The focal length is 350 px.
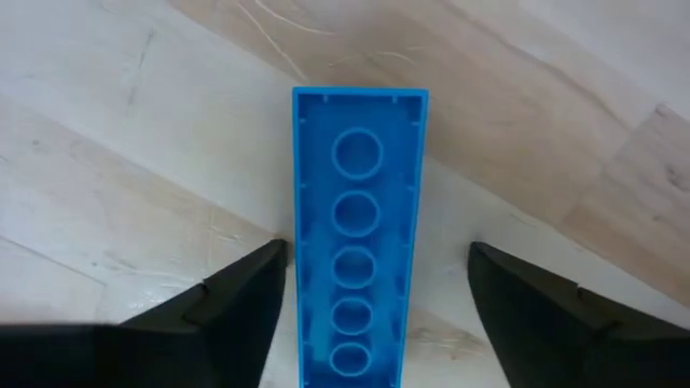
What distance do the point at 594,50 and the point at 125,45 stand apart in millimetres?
112

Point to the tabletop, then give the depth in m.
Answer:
(130,162), 0.091 m

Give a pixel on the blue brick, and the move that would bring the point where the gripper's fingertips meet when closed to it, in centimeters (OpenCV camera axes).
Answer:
(358, 231), offset (-0.7, -1.0, -2.4)

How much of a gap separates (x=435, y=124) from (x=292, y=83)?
0.037 meters

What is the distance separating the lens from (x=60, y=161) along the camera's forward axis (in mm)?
90

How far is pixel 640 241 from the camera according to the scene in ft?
0.335

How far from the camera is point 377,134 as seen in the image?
0.080 metres

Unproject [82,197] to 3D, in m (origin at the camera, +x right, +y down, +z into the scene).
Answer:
(-0.071, 0.001, 0.094)

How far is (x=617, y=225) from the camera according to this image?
0.329 ft

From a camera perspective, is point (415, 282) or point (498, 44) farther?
point (415, 282)

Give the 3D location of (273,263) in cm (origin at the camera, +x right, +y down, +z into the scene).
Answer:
(-1.9, 1.7, 9.1)

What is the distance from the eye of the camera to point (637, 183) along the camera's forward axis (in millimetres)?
96

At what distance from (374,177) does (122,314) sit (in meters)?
0.087

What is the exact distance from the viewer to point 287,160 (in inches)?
3.62

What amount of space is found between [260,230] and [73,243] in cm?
5.2

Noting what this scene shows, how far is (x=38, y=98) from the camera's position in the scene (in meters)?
0.085

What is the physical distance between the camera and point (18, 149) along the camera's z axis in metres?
0.089
